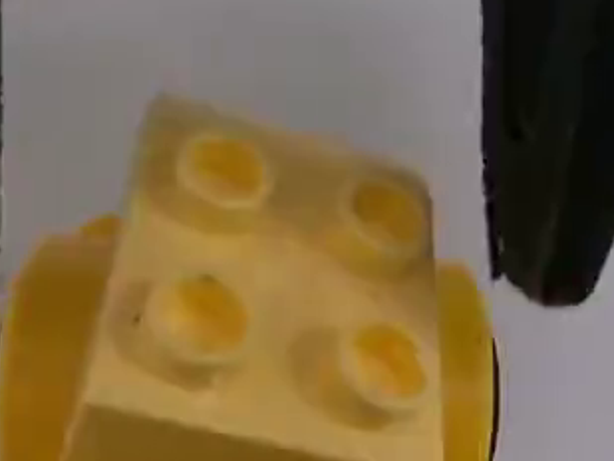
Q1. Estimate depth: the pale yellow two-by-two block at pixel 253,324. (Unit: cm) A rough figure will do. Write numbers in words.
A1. Seven centimetres.

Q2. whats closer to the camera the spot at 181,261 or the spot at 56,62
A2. The spot at 181,261.

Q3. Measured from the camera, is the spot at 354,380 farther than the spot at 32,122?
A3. No.

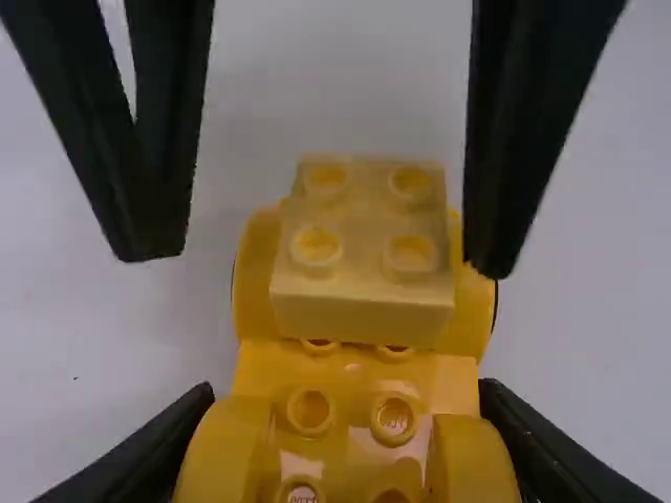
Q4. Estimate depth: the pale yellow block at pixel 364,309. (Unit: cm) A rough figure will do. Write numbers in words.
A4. Seven centimetres.

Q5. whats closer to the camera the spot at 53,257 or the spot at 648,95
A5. The spot at 53,257.

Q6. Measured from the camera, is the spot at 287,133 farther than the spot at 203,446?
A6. Yes.

